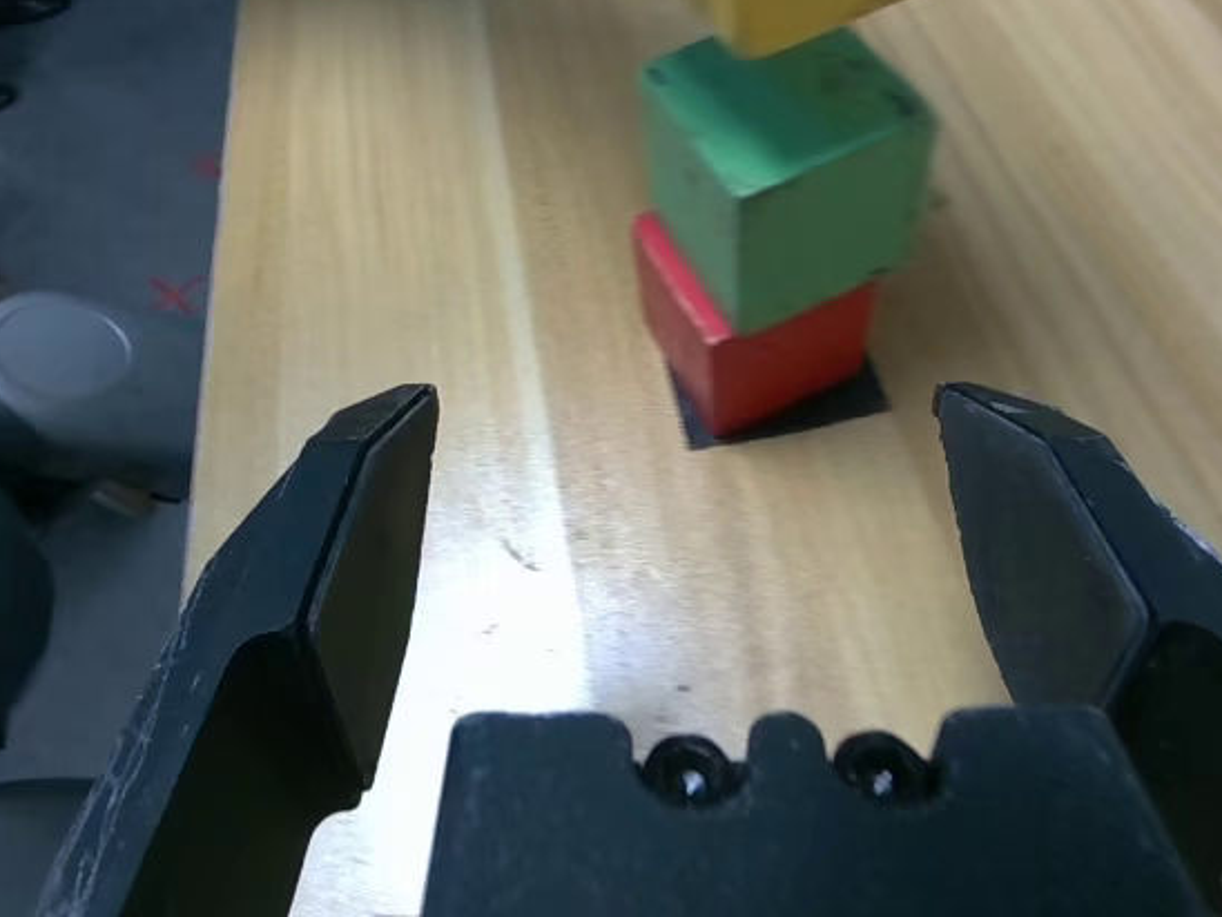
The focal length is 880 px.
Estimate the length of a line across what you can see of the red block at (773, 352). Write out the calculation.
Actual size ≈ 5.1 cm
Edge pixels: (643, 311), (849, 376)
Size in pixels = √((849 - 643)² + (376 - 311)²) = 216 px
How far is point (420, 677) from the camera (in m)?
0.183
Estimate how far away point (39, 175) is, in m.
1.610
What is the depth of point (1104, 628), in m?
0.082
